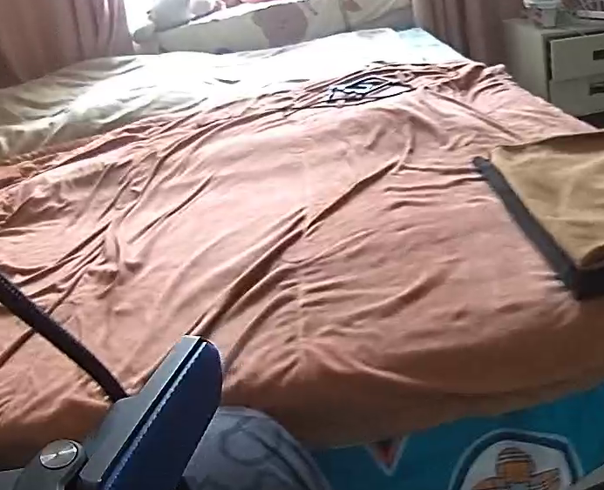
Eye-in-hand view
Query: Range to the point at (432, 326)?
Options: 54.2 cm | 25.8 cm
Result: 54.2 cm
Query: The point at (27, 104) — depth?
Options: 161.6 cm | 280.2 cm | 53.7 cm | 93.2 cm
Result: 161.6 cm
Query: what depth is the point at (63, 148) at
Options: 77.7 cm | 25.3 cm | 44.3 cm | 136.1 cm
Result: 136.1 cm
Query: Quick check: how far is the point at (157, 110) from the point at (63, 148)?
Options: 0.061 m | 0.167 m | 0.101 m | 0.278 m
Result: 0.278 m
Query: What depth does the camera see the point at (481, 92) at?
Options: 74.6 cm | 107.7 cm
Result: 107.7 cm
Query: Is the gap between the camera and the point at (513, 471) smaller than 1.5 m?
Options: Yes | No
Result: Yes
